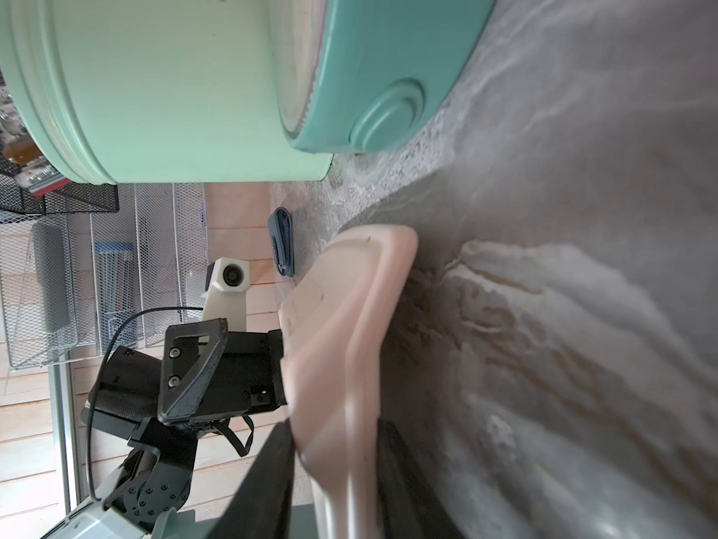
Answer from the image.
The range from the camera to pixel [26, 157] is 14.5 centimeters.
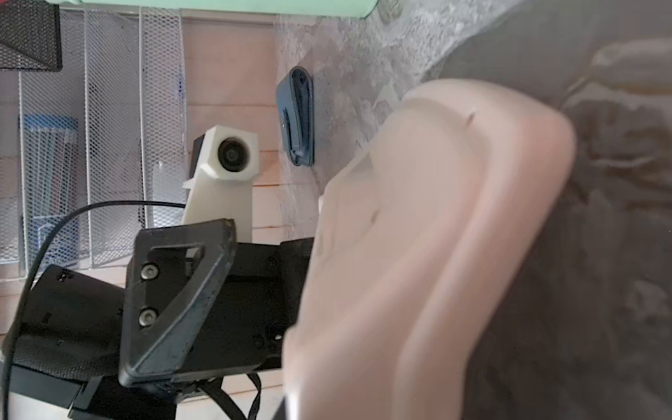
The range from the camera to pixel [366, 74] is 23.2 centimeters.
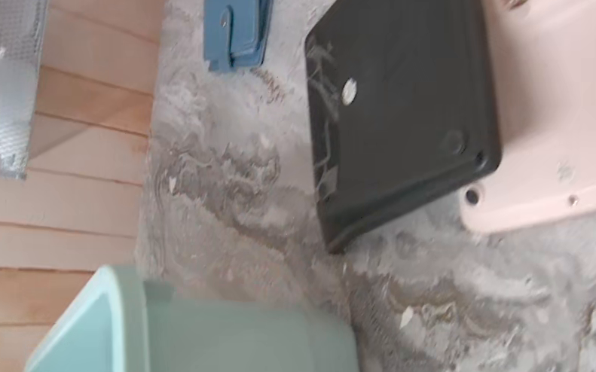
The range from the camera to pixel [95, 243] is 72.7 centimeters.
